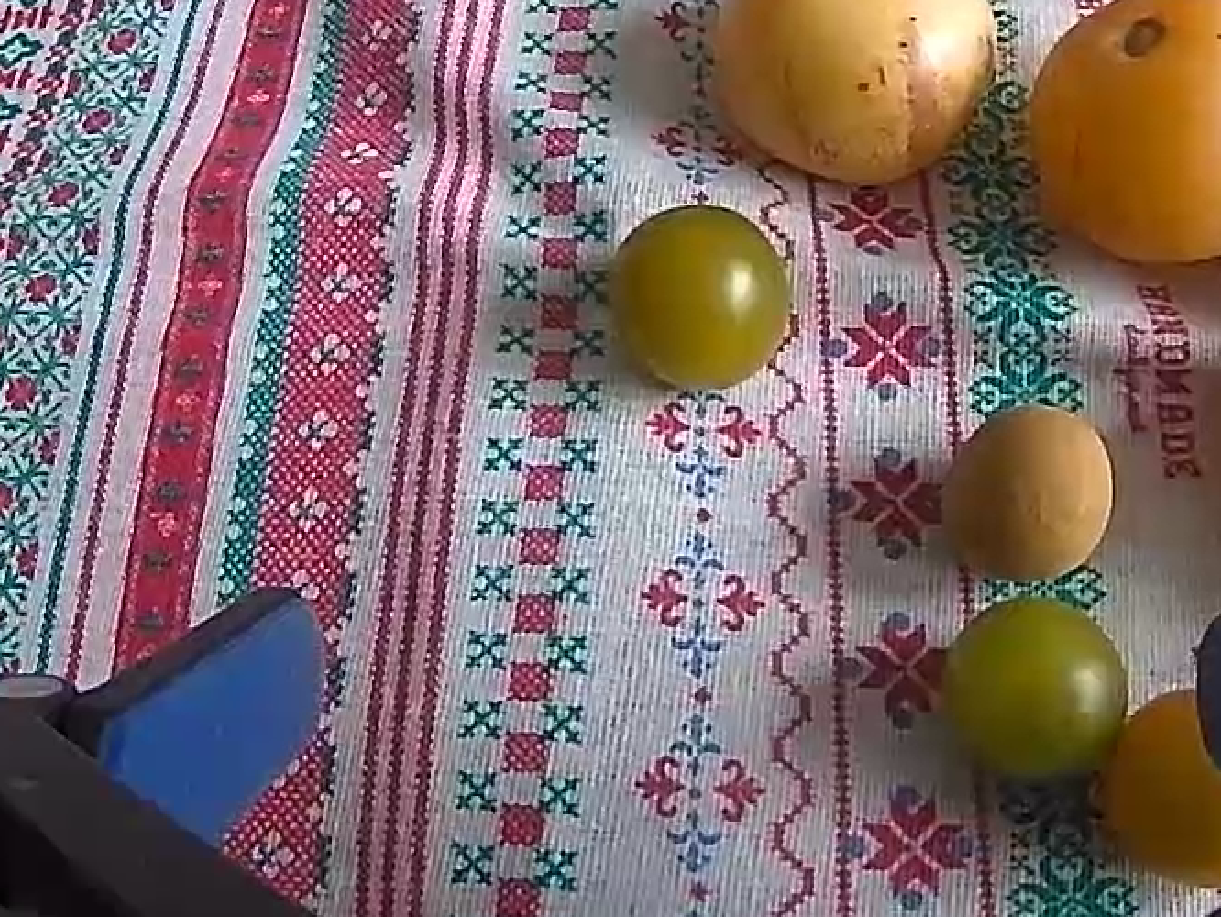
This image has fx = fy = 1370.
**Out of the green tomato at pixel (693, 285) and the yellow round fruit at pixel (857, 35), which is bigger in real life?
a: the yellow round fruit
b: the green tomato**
a: the yellow round fruit

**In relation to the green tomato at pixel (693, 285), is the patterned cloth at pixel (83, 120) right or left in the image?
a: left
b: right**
a: left

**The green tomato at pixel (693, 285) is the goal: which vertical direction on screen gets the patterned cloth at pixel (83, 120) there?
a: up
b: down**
b: down

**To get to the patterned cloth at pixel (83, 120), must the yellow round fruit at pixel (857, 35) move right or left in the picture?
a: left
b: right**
a: left

